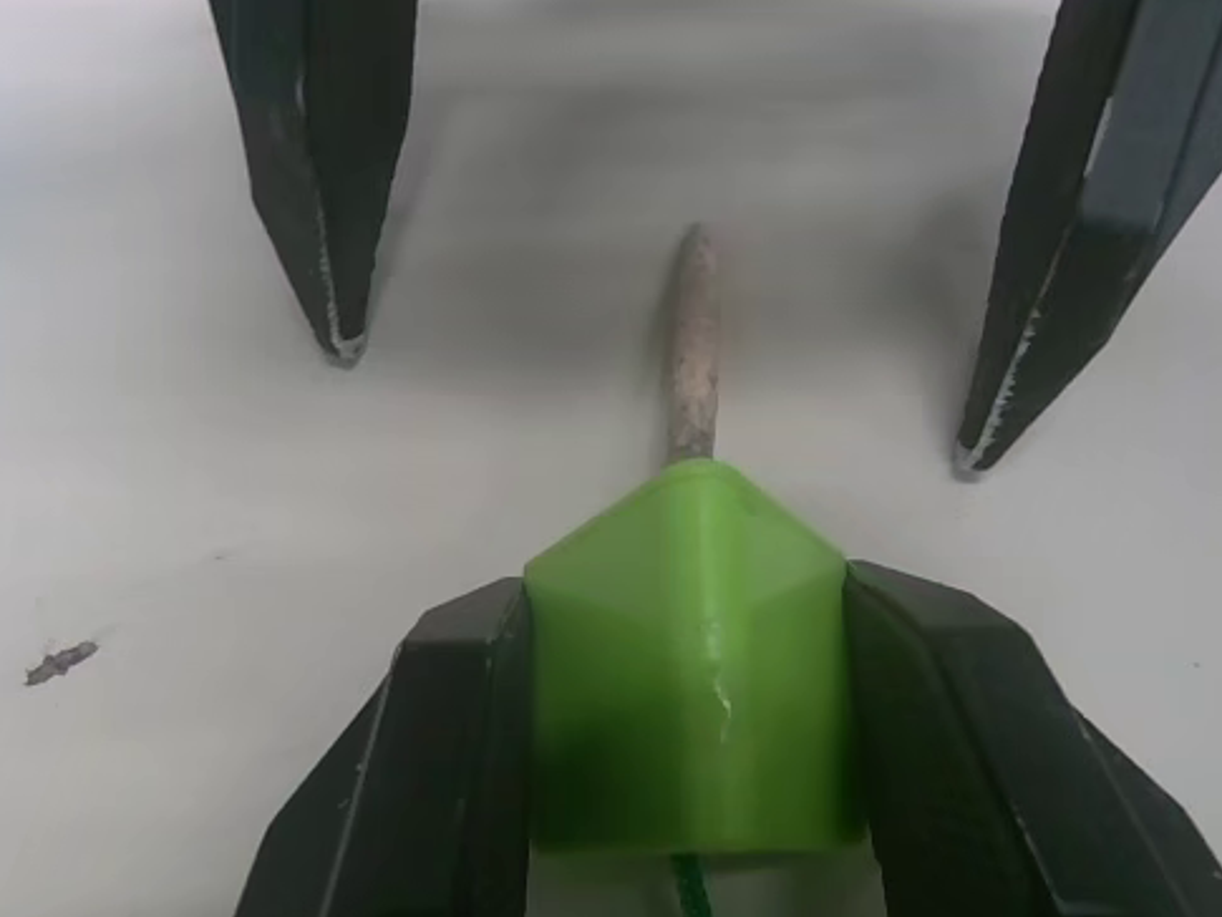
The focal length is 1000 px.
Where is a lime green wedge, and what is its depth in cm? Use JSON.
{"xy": [686, 661], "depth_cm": 8.0}
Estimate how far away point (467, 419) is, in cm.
11.2
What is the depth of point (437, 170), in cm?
12.8
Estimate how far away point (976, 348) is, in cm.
11.5
